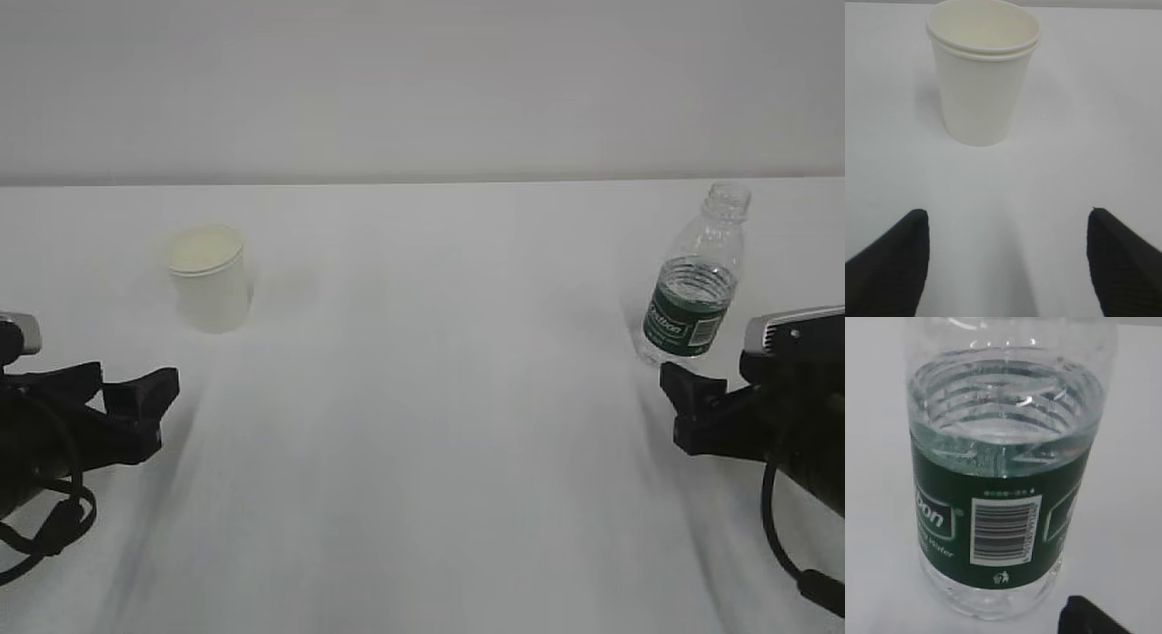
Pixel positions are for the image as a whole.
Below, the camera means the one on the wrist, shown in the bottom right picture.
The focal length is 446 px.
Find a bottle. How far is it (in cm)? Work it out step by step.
Location: (1000, 498)
Edge pixels: (913, 468), (1085, 468)
Span in the image = 1085 − 913 = 172 px
Real span ≈ 5.5 cm
Depth = focal length × real span / span in the image = 446 × 5.5 / 172 = 14.3 cm
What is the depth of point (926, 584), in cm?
19.7
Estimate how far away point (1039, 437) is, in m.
0.127
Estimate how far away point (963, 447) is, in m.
0.126
